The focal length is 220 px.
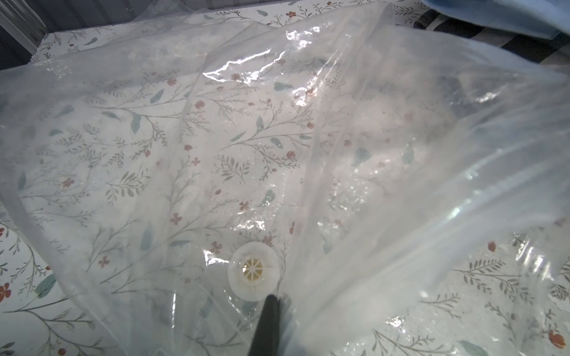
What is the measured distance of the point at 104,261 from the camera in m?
0.239

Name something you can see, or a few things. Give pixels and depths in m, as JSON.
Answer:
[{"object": "white valve", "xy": [254, 270], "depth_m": 0.233}]

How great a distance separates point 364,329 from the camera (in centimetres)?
20.7

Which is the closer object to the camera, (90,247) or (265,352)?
(265,352)

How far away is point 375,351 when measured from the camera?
0.666ft

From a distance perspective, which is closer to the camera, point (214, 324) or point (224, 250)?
point (214, 324)

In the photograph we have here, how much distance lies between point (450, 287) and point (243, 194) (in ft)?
0.775

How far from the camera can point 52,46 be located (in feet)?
1.352

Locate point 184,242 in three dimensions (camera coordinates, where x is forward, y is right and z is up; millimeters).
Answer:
(247, -115, -69)

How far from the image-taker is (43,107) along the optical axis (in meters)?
0.343

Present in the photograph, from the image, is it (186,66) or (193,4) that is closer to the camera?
(186,66)

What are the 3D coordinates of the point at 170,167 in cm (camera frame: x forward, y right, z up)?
(29.0, -15.5, 1.4)

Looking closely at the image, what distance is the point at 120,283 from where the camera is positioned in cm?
22.9

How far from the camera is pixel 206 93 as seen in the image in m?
0.345

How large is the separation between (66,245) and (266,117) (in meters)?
0.288

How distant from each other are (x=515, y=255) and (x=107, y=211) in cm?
46.3

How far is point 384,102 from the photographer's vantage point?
30.5 centimetres

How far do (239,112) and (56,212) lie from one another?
26.4 cm
